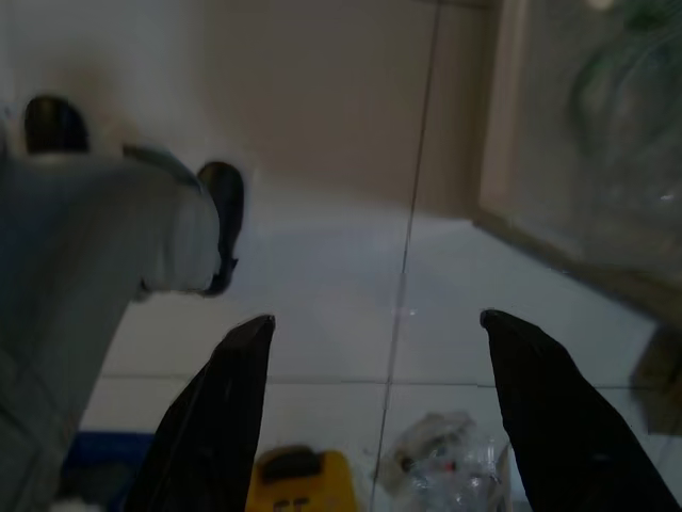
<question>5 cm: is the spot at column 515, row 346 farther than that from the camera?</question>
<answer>yes</answer>
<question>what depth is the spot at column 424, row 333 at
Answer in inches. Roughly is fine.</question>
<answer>28 in or so.</answer>
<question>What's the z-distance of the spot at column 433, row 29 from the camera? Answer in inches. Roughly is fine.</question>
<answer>Close to 23 in.</answer>
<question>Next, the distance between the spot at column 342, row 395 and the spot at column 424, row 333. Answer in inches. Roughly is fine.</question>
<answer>Roughly 7 in.</answer>
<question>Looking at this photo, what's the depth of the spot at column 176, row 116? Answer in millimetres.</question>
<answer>577 mm or so.</answer>
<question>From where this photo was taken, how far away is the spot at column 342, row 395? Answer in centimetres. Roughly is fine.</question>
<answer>It's about 73 cm away.</answer>
